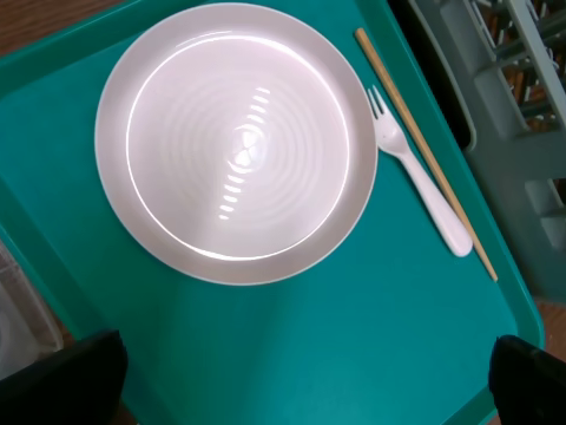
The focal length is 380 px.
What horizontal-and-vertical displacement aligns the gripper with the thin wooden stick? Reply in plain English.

About 1.6 in to the right and 2.6 in up.

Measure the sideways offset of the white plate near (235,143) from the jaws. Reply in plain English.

For the white plate: 2.0 in to the left.

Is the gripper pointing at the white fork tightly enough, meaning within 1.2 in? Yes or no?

no

